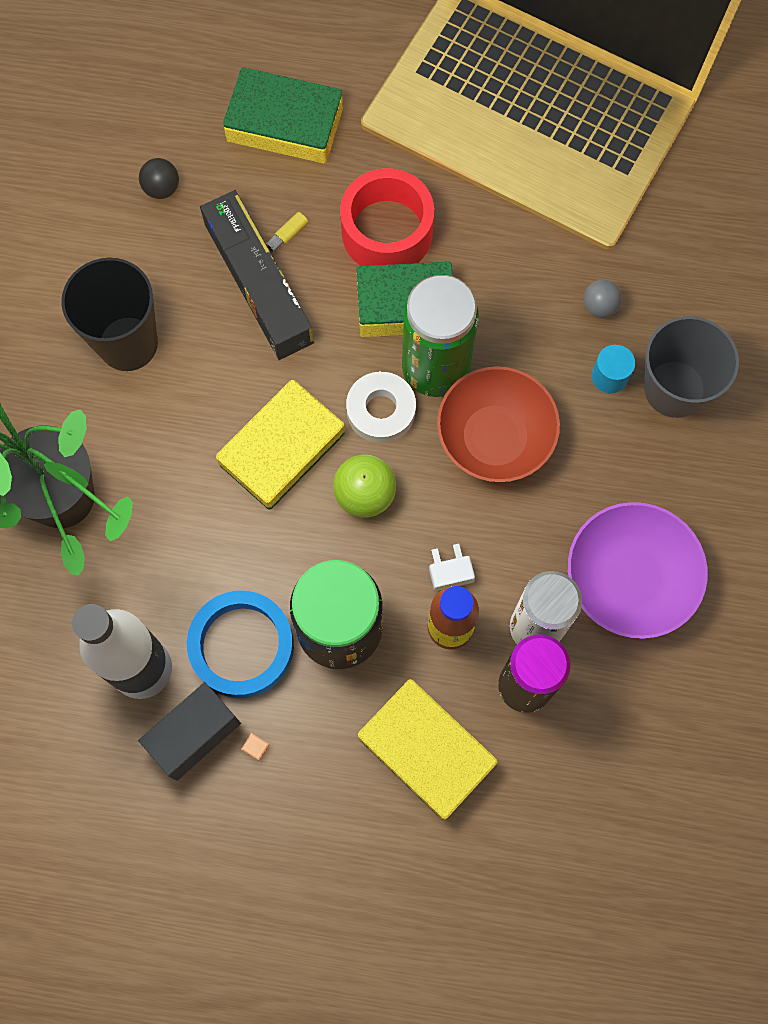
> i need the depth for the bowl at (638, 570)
4.3 ft.
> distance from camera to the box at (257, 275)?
4.4 ft.
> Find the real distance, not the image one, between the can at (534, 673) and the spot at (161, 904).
1.4 ft.
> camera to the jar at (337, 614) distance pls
3.8 ft.
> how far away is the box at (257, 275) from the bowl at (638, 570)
1.6 ft.
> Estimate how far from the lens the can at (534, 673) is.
3.7 ft.
